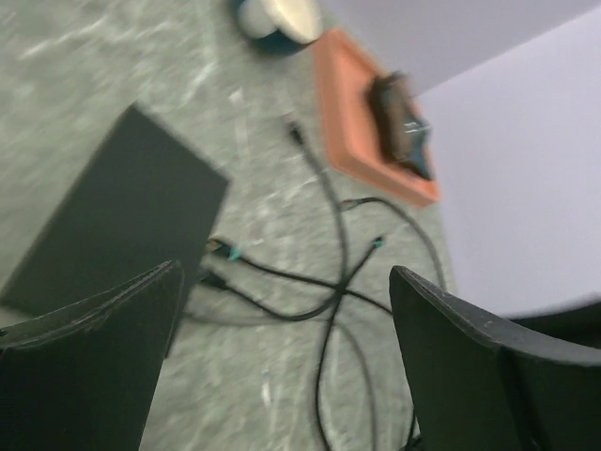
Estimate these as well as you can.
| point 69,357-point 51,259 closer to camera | Point 69,357 |
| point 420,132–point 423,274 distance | 0.27 m |
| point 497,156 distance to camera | 0.81 m |
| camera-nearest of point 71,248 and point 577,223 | Point 71,248 |
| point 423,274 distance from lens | 0.68 m |
